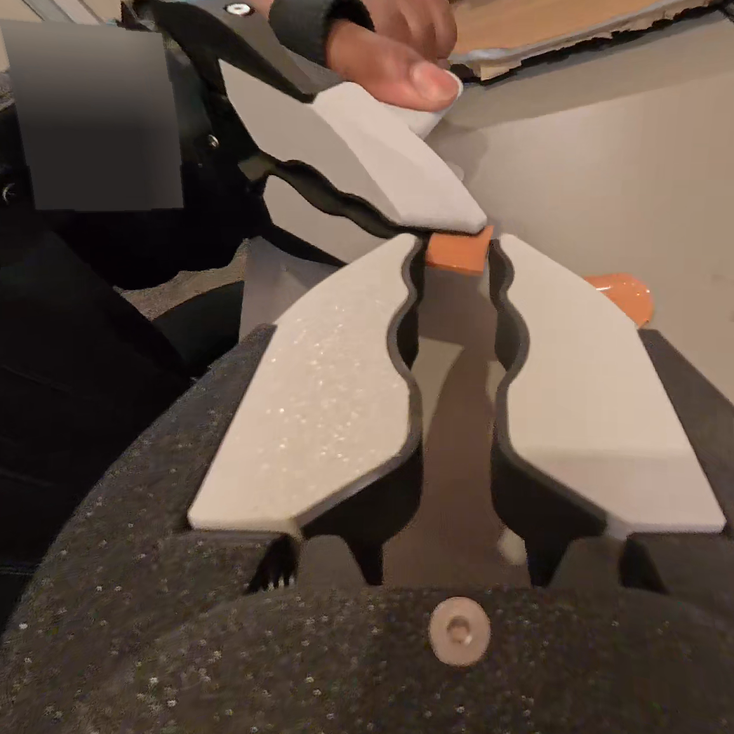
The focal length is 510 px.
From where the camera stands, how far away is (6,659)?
0.064m

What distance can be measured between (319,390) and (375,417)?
1.1 centimetres

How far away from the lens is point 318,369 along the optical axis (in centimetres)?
8.9

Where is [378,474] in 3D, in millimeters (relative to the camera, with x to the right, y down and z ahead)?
(3, 13, 73)

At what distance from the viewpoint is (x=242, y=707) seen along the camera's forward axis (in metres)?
0.053

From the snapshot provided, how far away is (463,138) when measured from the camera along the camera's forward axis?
0.932 feet

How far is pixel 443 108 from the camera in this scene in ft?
0.454

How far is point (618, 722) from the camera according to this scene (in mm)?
47

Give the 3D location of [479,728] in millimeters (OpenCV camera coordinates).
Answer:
(11, 30, 49)

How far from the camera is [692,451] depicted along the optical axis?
6.8cm

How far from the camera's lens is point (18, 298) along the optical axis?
0.269 metres

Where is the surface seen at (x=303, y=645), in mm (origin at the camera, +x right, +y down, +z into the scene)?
(-5, 25, 56)

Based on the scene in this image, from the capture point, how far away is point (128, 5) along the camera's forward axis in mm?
166
